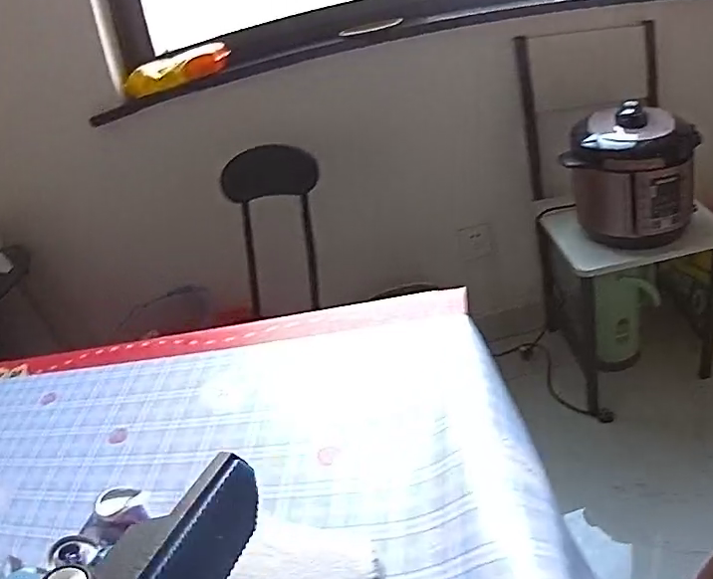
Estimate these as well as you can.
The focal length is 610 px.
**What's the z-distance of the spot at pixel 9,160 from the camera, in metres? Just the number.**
1.45

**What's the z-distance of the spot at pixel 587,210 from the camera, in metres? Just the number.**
1.25

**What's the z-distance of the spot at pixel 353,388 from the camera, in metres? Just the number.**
0.61

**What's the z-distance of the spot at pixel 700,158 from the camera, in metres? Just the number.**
1.47

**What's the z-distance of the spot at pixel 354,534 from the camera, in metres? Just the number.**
0.46

